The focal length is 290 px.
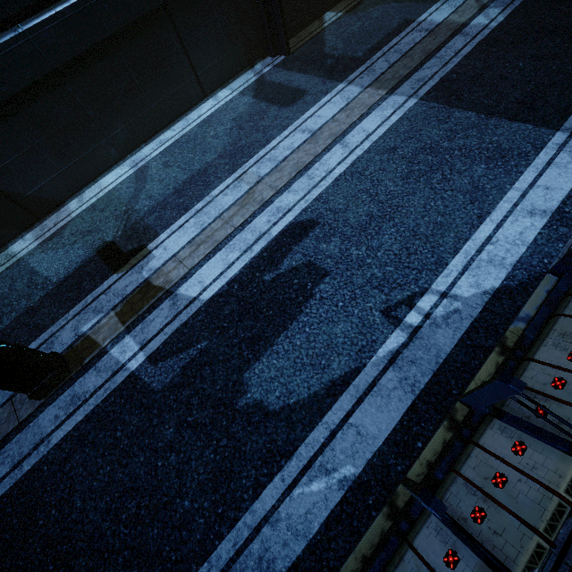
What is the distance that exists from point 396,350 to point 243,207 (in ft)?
13.6

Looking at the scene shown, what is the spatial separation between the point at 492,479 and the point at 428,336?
1.71m

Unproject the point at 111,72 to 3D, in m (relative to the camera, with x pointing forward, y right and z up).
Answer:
(7.12, -4.35, 5.31)

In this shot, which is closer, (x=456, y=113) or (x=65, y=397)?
(x=65, y=397)

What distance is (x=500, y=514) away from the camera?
8.44ft

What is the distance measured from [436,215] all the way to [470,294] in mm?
1565

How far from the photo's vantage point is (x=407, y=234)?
4.93 metres

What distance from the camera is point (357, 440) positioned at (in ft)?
11.8

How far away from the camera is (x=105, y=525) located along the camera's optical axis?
376 centimetres

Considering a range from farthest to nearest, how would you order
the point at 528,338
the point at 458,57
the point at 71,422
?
the point at 458,57, the point at 71,422, the point at 528,338

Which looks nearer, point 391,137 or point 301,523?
point 301,523

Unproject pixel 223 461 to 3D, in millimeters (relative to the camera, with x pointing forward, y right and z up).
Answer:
(3820, -830, -2346)

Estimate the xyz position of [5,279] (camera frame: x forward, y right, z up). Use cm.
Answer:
(680, -667, 16)

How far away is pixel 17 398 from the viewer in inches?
198

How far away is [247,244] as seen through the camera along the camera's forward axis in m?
5.64

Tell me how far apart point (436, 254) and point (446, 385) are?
2.06m

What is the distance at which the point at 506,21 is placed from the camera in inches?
293

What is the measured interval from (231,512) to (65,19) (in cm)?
959

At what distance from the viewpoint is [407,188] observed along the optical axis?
5426 millimetres

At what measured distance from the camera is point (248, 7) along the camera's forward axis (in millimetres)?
8508

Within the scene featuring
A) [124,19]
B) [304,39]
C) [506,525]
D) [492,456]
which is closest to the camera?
[506,525]

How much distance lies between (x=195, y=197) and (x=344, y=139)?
3.72m

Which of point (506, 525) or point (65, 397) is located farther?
point (65, 397)
